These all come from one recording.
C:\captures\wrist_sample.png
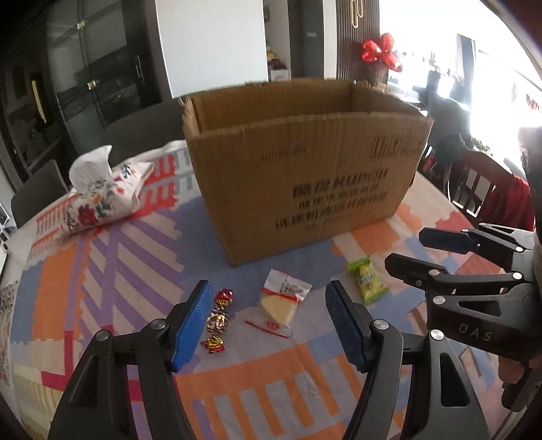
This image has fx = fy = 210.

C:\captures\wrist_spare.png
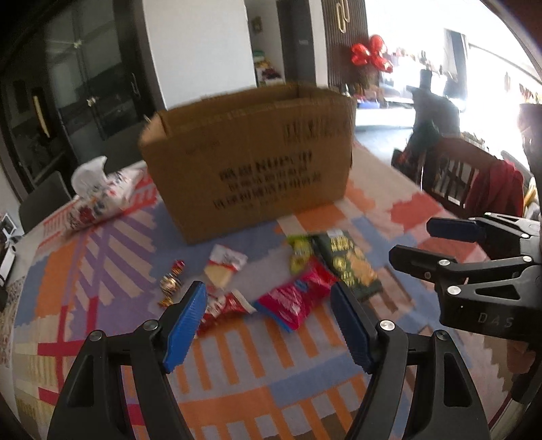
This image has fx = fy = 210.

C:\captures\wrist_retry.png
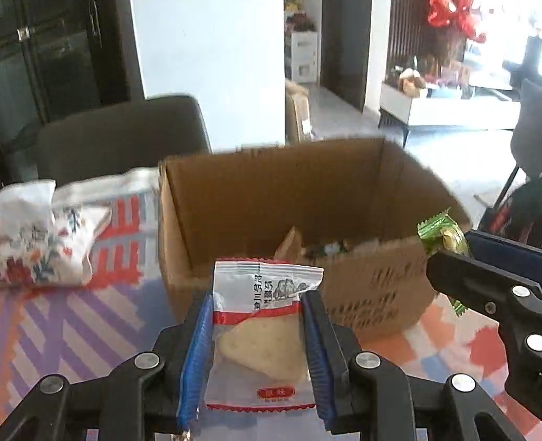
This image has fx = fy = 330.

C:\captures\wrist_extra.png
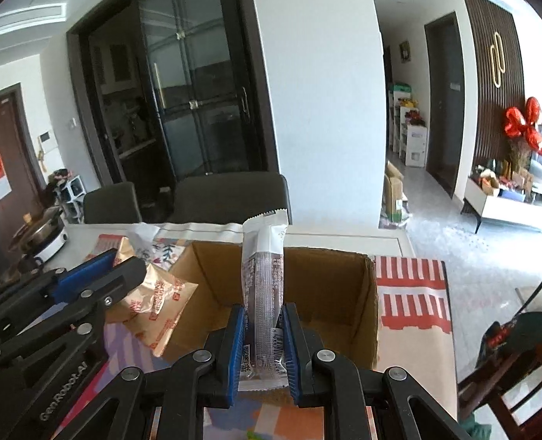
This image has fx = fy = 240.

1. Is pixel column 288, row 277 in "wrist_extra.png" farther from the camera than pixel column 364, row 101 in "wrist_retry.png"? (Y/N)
N
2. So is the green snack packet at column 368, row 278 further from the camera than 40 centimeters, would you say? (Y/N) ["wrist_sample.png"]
N
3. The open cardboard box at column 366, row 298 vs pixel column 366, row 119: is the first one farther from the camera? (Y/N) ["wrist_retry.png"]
N
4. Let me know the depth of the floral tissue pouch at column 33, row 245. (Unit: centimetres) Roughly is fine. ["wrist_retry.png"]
33
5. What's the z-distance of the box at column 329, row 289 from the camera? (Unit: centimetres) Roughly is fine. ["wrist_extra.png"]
28
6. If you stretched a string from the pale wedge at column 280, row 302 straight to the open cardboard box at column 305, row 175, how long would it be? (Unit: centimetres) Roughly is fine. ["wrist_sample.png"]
11
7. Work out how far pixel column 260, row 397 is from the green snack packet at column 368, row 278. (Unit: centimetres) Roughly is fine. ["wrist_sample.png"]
15
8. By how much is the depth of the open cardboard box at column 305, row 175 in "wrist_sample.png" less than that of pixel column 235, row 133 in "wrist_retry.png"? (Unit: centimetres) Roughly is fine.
124
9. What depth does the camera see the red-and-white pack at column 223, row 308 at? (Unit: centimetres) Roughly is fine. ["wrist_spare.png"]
18
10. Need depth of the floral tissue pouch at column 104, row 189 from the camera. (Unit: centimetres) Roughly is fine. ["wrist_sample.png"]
25
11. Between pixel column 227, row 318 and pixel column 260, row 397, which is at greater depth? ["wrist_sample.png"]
pixel column 227, row 318
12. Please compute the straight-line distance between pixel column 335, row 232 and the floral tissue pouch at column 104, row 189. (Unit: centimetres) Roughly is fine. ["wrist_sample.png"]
35
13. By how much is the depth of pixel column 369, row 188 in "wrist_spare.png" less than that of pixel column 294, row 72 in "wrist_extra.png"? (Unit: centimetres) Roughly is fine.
72
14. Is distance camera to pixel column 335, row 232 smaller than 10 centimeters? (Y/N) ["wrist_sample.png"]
N
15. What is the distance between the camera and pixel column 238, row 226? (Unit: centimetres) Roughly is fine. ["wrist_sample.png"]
17
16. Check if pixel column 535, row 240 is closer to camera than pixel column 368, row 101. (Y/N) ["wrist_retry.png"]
Y
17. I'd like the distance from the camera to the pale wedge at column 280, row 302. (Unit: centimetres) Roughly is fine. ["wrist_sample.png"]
18
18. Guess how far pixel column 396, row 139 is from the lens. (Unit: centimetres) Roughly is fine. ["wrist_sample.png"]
14
